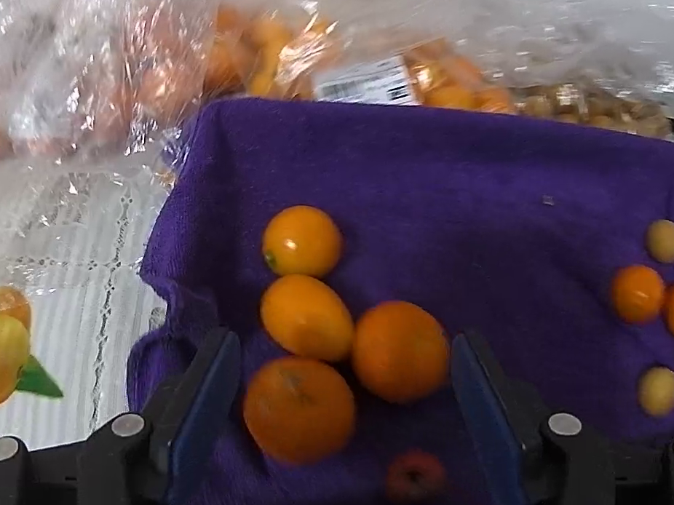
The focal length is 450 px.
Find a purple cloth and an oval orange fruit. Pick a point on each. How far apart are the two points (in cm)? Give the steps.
Purple cloth: pixel (504, 225), depth ≈ 23.8 cm
Oval orange fruit: pixel (306, 317), depth ≈ 16.8 cm
Gap across the image ≈ 10.9 cm
Depth gap = 23.8 − 16.8 = 7.0 cm
Distance = √(gap across the image² + depth gap²) = √(10.9² + 7.0²) = 13.0 cm
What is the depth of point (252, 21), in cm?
24.5
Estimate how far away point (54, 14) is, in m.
0.197
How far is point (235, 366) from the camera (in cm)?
10.4
